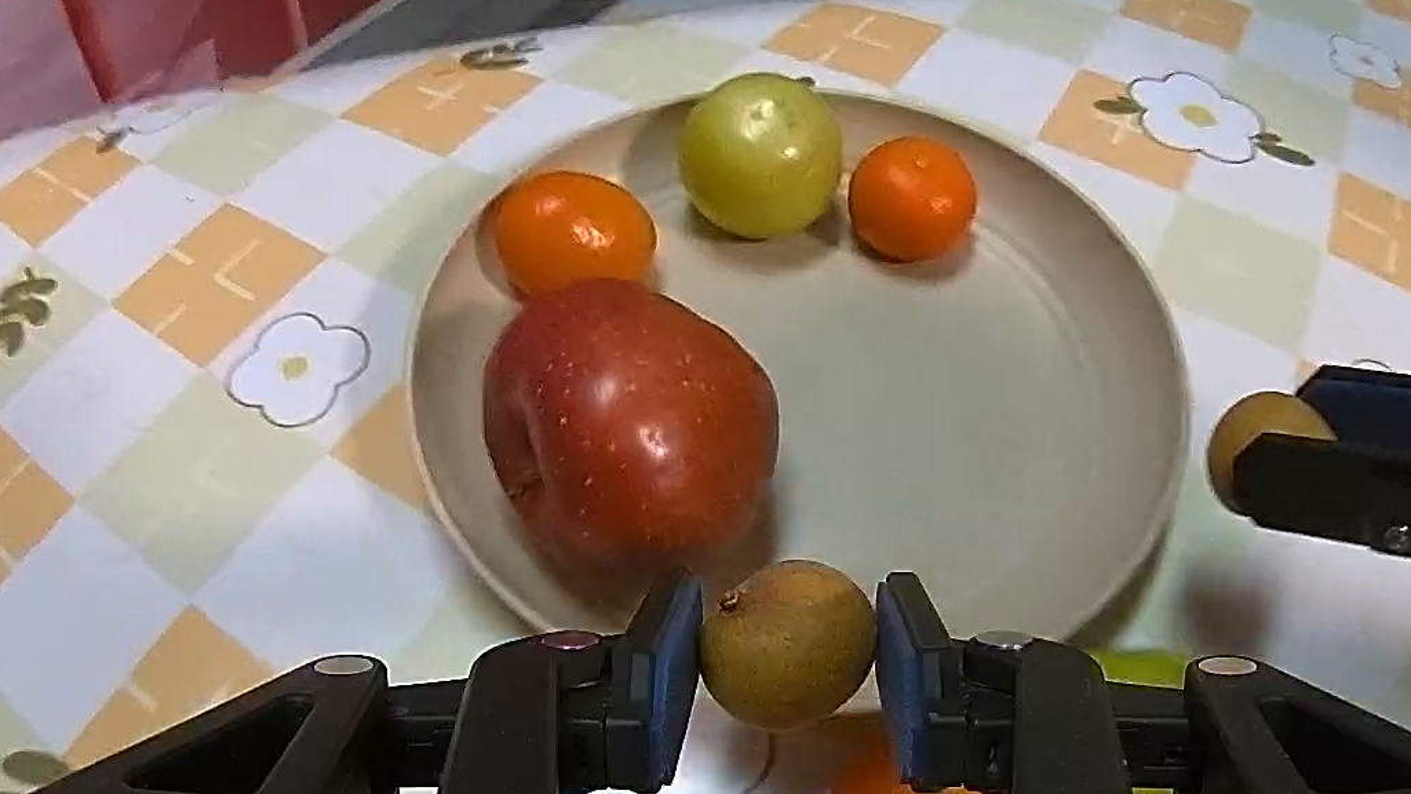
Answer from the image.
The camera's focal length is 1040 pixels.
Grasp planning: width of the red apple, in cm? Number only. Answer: 6.2
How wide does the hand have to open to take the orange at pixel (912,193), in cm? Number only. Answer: 3.7
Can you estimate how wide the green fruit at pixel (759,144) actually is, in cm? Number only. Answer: 4.6
